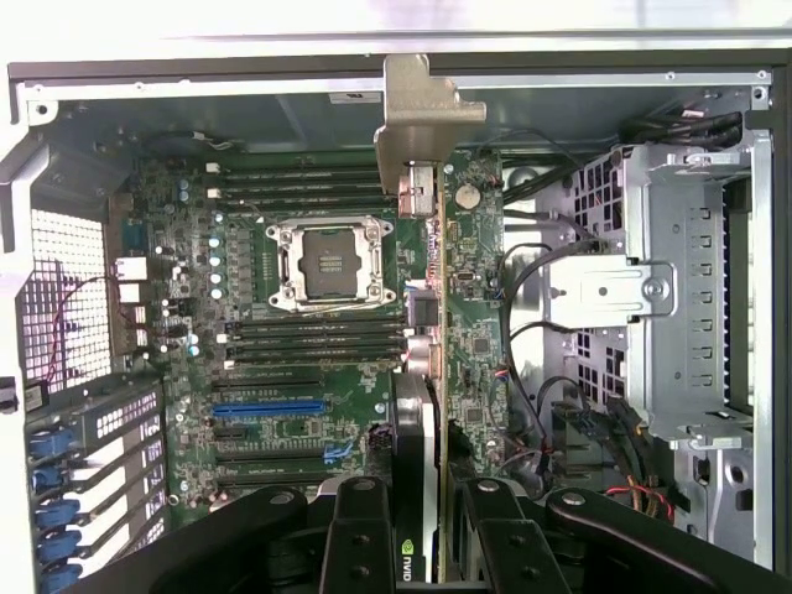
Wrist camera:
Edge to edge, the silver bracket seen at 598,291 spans 4.7 cm.
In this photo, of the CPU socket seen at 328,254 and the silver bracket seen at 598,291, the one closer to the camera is the silver bracket.
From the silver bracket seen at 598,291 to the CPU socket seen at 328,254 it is 20.5 cm.
